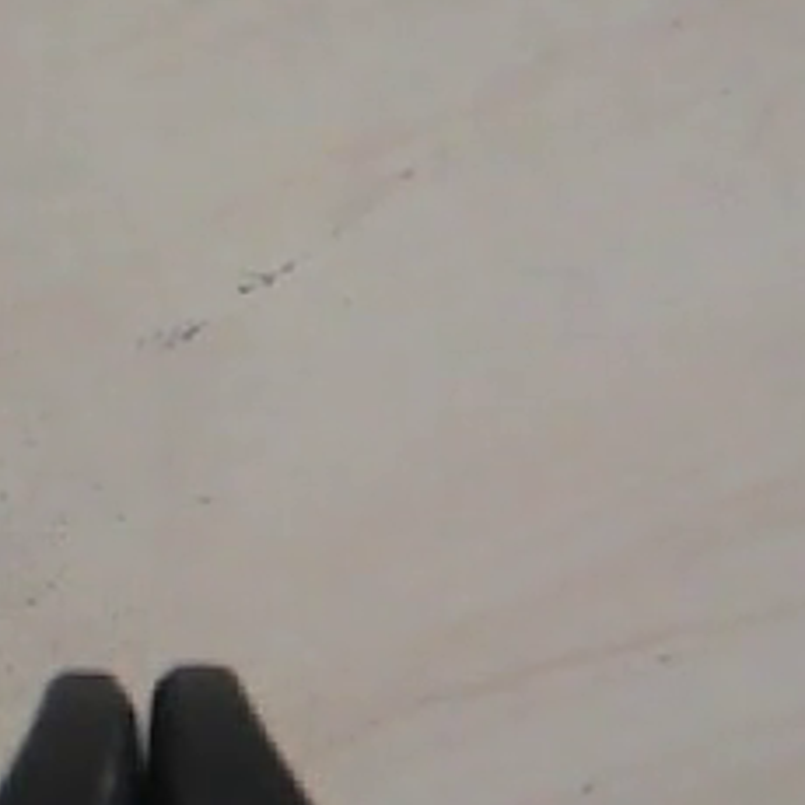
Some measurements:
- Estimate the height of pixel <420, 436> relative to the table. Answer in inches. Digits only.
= 0.0
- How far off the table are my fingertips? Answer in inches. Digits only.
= 4.4
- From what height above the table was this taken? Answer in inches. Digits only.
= 9.0
